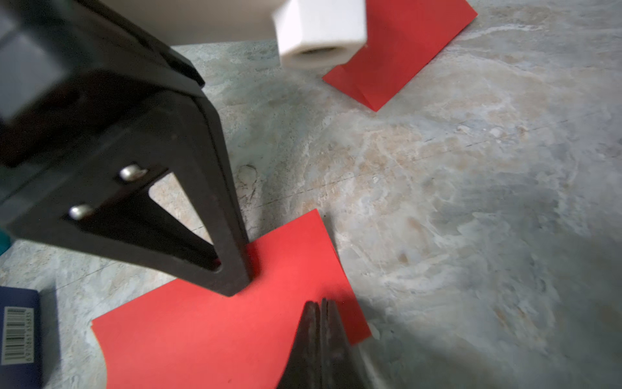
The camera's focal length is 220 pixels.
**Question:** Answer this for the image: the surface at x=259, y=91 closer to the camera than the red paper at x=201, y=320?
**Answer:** No

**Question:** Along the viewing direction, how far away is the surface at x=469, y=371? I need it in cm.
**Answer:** 7.8

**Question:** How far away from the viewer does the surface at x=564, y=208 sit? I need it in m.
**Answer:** 0.096

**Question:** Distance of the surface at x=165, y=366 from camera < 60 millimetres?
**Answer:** No

